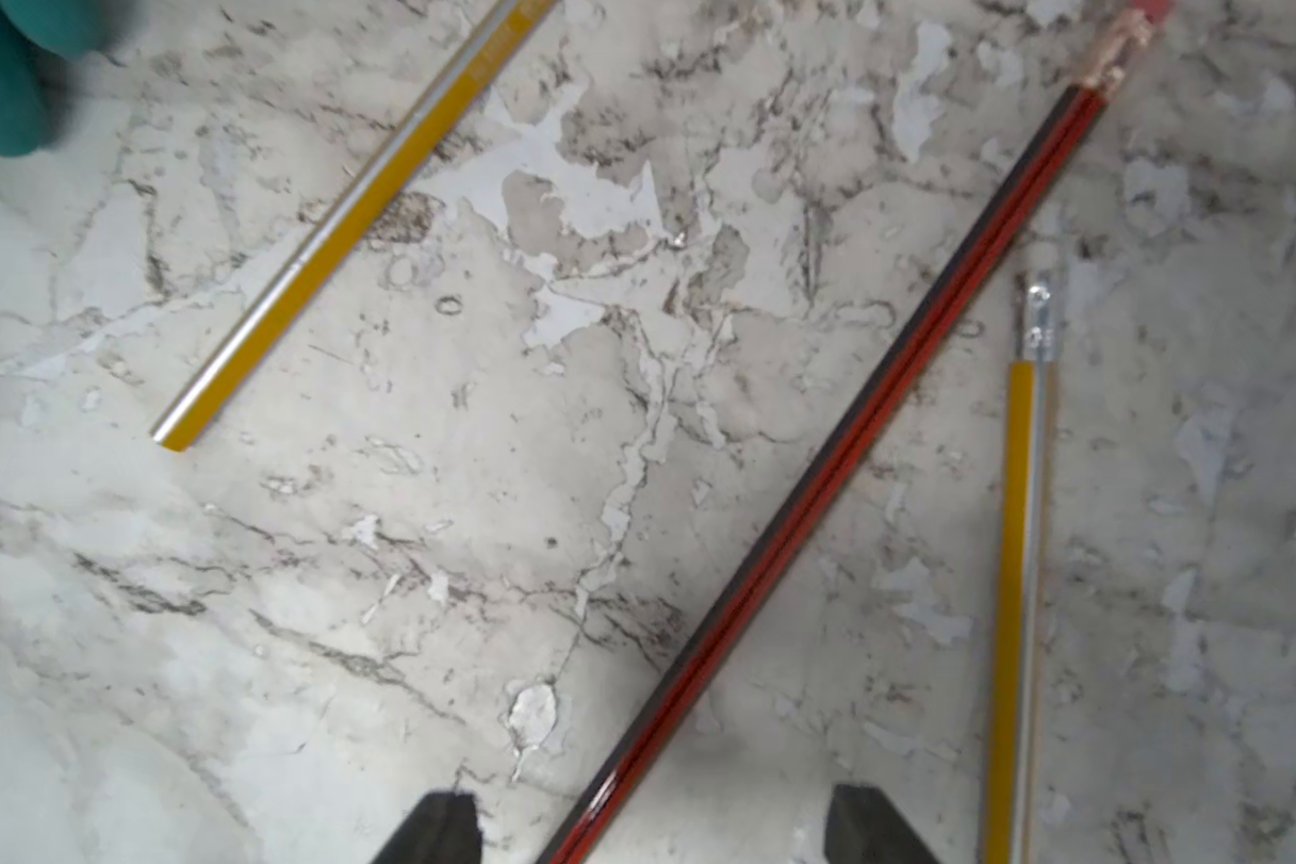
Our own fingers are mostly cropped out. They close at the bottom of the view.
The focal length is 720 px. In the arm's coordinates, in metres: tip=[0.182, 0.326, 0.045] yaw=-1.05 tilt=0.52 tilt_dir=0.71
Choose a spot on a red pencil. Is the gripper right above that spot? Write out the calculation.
Red pencil: at (1133, 28)
Spot straight below the gripper: (656, 735)
Offset right in the picture ≈ 0.081 m
Offset up in the picture ≈ 0.115 m
Picture right, in the arm's axes = (cos(yaw), sin(yaw)) = (cos(-1.05), sin(-1.05)) = (0.498, -0.867)
Picture up, in the arm's axes = (-sin(yaw), cos(yaw)) = (0.867, 0.498)
Move = offset right × picture right + offset up × picture up = 0.081 × (0.498, -0.867) + 0.115 × (0.867, 0.498) = (0.140, -0.013) m
Target = tip + move = (0.182, 0.326) + (0.140, -0.013) = (0.322, 0.313) m
Length of the move = √(0.140² + (-0.013)²) = 0.141 m
Lined up (within 0.02 m)? 0.141 ≥ 0.02, so no
